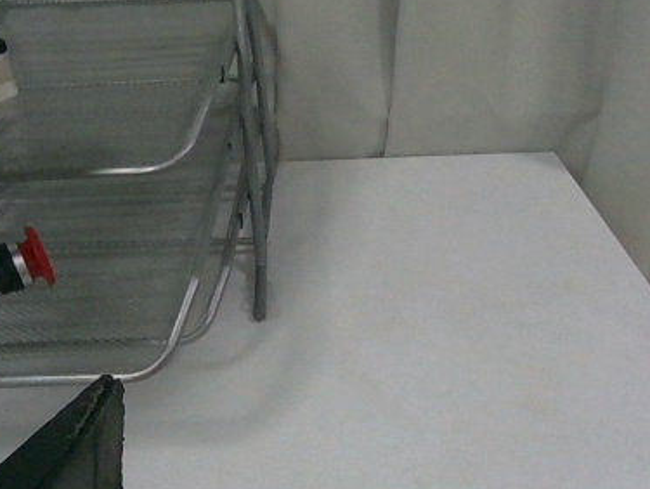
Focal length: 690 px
The depth of the bare table at (460, 321) is 52.5 centimeters.
For the rack at (238, 26) versus the spot at (269, 82), the deeper object is the spot at (269, 82).
Of the spot at (325, 167) and the spot at (274, 397), the one farther from the camera is the spot at (325, 167).
The spot at (238, 85) appears at a camera distance of 49.9 centimeters.
Out of the spot at (338, 314) and the spot at (32, 460), the one further from the camera is the spot at (338, 314).
The camera is separated from the spot at (590, 352) by 49.4 centimeters.
